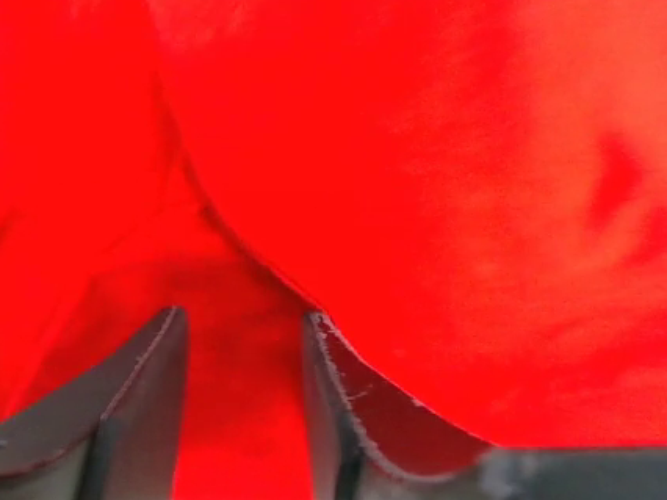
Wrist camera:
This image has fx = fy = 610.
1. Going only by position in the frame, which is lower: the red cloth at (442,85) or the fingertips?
The fingertips.
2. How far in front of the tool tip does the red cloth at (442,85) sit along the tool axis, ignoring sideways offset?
4.8 centimeters.
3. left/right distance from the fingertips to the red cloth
Right by 5.1 centimeters.
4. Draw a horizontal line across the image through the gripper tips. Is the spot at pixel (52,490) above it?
No.
